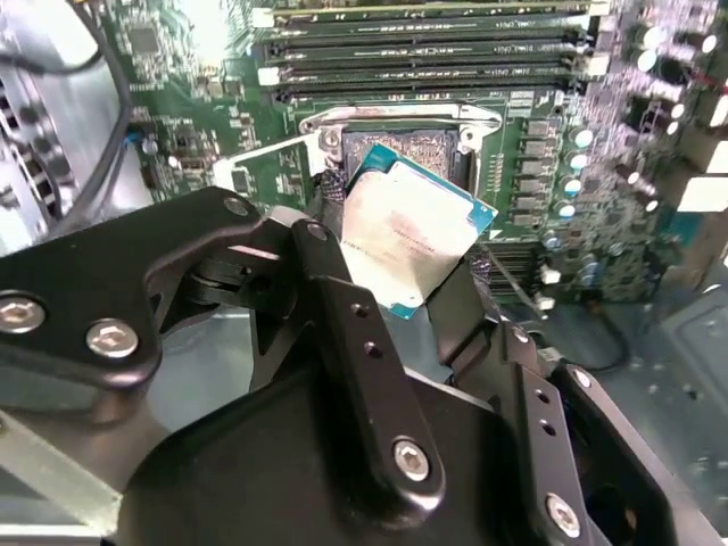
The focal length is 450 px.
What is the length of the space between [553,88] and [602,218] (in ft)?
0.279

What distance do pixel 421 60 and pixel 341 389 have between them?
0.185m

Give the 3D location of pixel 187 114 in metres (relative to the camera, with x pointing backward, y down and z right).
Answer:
(-0.232, -0.081, -0.091)

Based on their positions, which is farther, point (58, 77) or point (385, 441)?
point (58, 77)

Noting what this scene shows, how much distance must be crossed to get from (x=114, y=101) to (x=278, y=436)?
247mm

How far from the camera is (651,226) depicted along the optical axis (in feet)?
0.844

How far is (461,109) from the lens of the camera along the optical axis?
22.2 centimetres

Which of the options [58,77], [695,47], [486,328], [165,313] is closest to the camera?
[165,313]

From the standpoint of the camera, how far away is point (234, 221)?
0.324ft

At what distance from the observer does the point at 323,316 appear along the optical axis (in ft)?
0.272

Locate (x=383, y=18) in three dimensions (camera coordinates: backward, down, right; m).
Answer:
(-0.201, -0.113, 0.010)

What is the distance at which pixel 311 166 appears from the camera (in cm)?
23.7

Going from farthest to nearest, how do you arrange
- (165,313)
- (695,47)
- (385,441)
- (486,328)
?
(695,47) > (486,328) > (165,313) > (385,441)

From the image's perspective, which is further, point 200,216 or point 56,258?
point 200,216

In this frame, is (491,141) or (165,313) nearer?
(165,313)

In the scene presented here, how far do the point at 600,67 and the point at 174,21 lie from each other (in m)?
0.194

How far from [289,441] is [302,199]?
0.675ft

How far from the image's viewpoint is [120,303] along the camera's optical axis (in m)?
0.066

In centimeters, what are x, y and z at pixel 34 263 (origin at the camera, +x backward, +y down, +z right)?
(-6.5, -0.1, -4.8)

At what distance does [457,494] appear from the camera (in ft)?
0.223

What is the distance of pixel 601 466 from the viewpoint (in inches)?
3.74

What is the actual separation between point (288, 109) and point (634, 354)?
231 mm

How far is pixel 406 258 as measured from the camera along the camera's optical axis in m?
0.149
